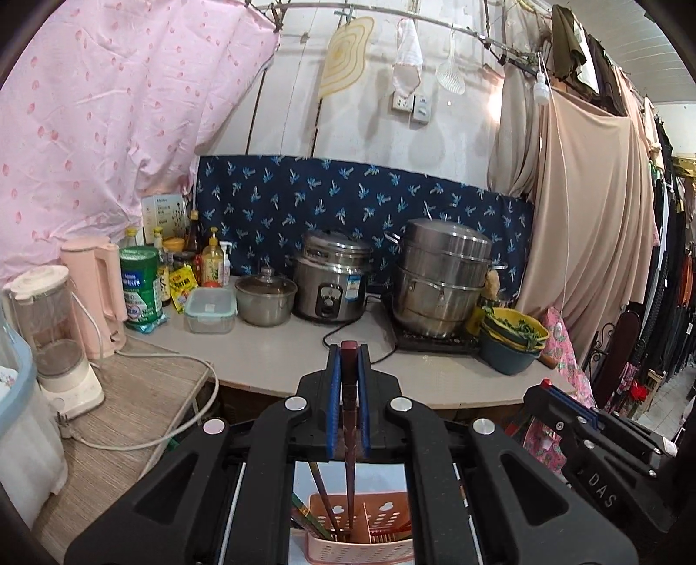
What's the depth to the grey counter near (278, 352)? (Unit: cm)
64.1
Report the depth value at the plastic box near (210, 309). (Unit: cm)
63.8
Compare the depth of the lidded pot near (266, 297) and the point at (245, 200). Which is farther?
point at (245, 200)
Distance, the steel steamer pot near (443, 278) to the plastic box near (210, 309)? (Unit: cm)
62.7
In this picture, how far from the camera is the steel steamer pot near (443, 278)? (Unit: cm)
68.5
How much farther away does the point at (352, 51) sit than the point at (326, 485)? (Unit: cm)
33.1
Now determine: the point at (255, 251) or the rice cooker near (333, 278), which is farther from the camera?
point at (255, 251)
